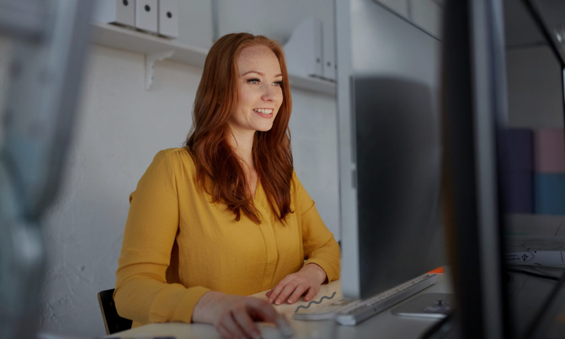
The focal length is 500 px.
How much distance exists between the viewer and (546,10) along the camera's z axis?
3.14 ft

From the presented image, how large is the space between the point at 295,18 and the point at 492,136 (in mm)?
3146

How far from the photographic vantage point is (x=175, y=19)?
7.06 feet

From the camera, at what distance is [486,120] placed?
0.46 meters

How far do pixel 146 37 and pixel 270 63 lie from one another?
0.73 m

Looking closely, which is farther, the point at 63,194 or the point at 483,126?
the point at 63,194

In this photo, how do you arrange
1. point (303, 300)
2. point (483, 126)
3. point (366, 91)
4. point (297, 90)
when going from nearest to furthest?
1. point (483, 126)
2. point (366, 91)
3. point (303, 300)
4. point (297, 90)

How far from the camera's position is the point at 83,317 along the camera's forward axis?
209 centimetres

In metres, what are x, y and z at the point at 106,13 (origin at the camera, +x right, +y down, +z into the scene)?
(-0.69, -0.62, 1.96)

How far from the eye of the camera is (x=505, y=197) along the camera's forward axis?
1.56 ft

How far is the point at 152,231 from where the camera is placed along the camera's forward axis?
1173 mm

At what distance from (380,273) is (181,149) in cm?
88

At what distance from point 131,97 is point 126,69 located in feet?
0.41

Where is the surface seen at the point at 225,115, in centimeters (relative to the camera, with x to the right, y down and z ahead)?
(-17, -17, 153)

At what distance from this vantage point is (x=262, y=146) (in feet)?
5.57

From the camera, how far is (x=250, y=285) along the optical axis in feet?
4.63

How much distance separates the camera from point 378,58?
715 mm

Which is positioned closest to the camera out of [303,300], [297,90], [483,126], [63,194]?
[483,126]

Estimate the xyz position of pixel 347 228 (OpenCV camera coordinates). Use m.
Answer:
(0.09, 0.08, 0.68)

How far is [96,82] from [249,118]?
0.93 metres

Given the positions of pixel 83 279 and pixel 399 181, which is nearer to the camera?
pixel 399 181

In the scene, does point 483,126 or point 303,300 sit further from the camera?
point 303,300

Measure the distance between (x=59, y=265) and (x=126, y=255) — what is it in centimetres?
107
